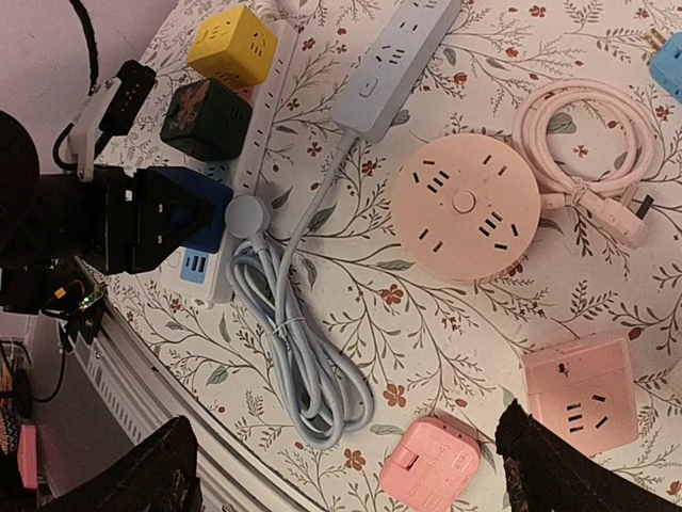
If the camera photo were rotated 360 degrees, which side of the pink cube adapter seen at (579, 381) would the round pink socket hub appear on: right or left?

Left.

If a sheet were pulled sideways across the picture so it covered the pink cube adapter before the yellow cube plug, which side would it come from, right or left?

Right.

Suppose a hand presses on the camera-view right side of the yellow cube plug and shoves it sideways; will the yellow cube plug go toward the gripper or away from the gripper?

Away from the gripper.

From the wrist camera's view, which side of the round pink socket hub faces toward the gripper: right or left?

Left.

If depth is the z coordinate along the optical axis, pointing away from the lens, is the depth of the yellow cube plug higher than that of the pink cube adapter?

Yes.

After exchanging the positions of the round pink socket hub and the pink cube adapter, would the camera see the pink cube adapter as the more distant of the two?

Yes.

